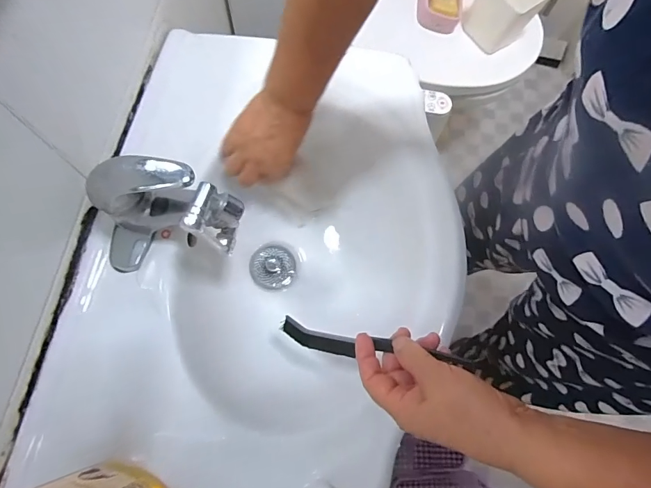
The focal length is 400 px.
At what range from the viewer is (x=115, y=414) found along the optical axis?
0.400 metres

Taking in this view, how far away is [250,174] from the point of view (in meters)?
0.468

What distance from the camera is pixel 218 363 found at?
46.3 centimetres

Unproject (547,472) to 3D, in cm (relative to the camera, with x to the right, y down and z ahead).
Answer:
(13.9, 14.3, 24.8)

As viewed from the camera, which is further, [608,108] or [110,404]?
[110,404]

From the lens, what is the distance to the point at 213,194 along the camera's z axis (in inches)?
14.09

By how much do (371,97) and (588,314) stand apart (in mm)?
348

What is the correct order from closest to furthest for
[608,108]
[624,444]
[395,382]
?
[608,108]
[624,444]
[395,382]

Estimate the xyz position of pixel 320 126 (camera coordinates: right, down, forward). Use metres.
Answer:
(-0.007, -0.154, 0.522)

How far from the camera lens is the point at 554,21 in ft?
4.548

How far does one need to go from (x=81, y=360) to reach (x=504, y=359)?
2.040ft

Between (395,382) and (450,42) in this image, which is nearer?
(395,382)

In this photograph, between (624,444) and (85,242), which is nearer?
(624,444)

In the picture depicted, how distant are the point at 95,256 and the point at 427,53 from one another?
781mm

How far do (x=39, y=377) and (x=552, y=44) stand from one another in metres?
1.701

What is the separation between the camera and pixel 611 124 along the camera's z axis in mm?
205

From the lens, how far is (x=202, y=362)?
459 mm

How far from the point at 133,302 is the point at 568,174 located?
0.434 meters

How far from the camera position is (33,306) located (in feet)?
1.342

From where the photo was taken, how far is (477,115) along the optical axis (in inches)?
51.82

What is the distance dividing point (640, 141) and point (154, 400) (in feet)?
1.489

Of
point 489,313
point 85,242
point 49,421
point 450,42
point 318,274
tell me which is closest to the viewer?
point 49,421

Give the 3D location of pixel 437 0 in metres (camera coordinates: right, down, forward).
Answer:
(0.244, -0.532, 0.866)
